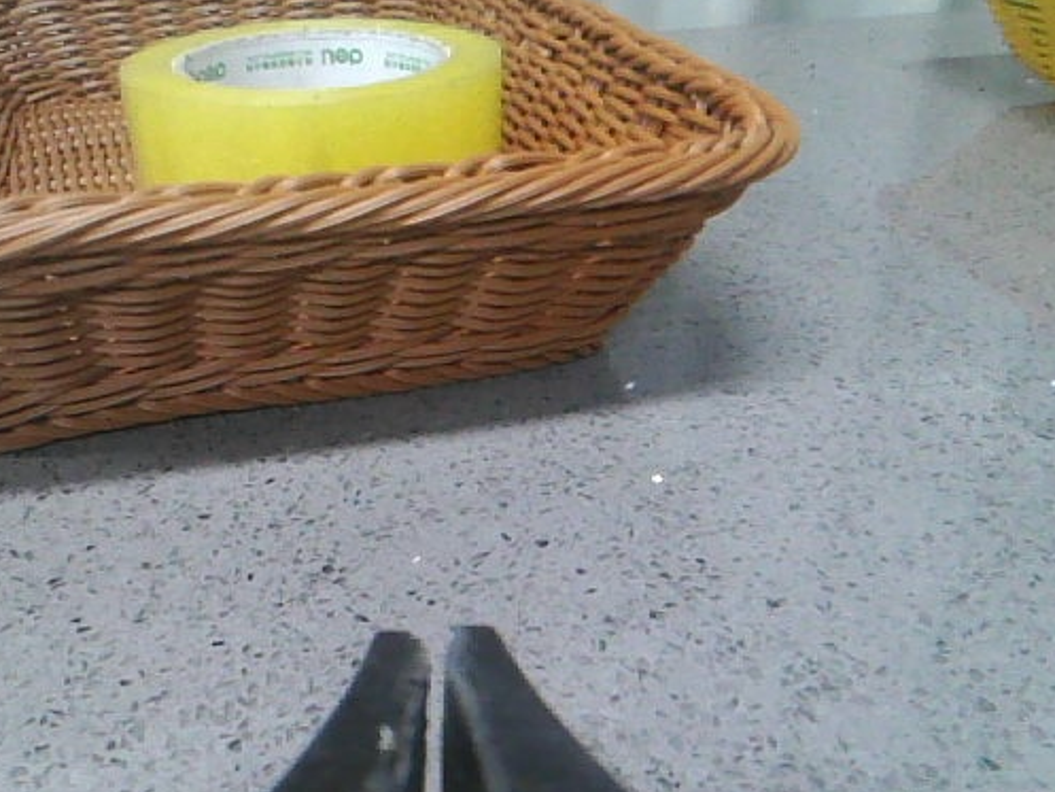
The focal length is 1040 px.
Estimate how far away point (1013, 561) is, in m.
0.211
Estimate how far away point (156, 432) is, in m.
0.256
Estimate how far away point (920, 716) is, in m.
0.178
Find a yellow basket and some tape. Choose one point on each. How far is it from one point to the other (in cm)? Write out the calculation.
Yellow basket: at (1051, 26), depth: about 43.7 cm
Tape: at (338, 94), depth: about 26.5 cm
Offset across the image: about 29.4 cm
Depth offset = 43.7 - 26.5 = 17.2 cm
Total distance = sqrt(offset across the image^2 + depth offset^2) = sqrt(29.4^2 + 17.2^2) = 34.1 cm
